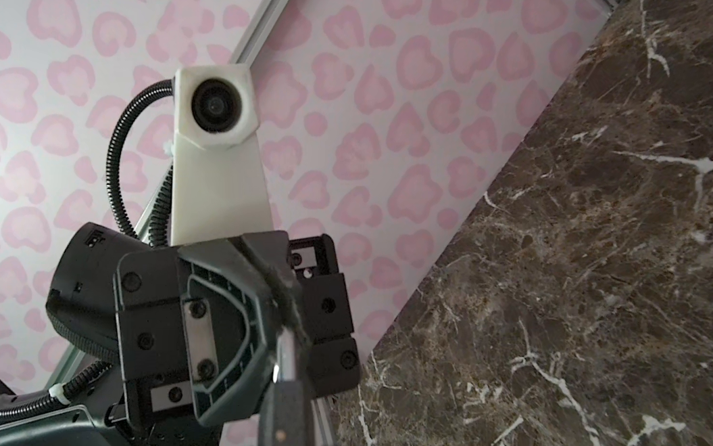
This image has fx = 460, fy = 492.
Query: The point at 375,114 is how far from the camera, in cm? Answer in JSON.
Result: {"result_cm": 70.0}
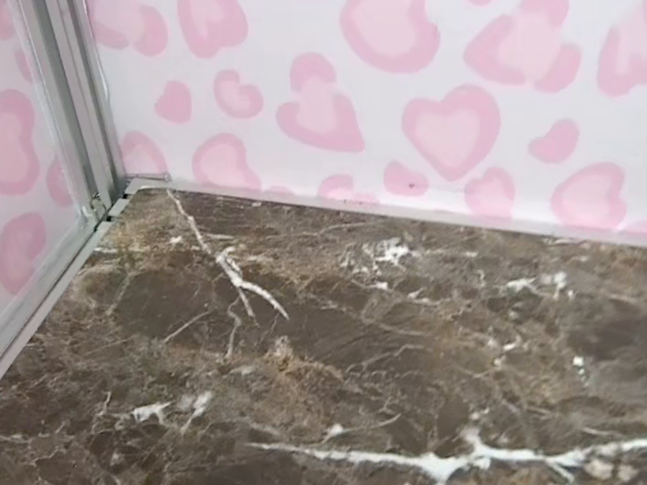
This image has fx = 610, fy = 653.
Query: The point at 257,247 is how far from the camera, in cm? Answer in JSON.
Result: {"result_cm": 44.9}
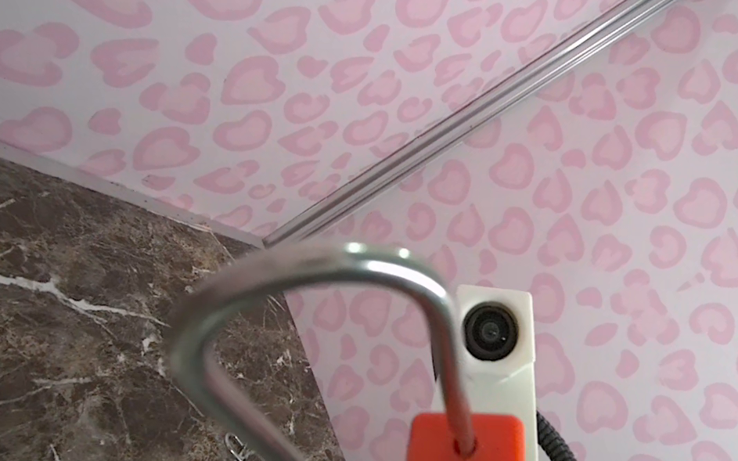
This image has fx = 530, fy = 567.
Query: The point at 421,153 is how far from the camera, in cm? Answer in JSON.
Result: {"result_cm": 85.9}
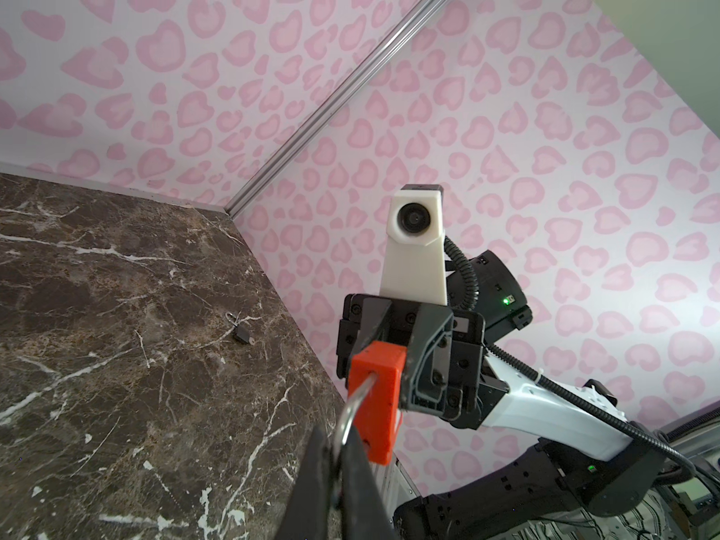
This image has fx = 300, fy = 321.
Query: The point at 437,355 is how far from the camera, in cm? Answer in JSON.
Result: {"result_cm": 20.4}
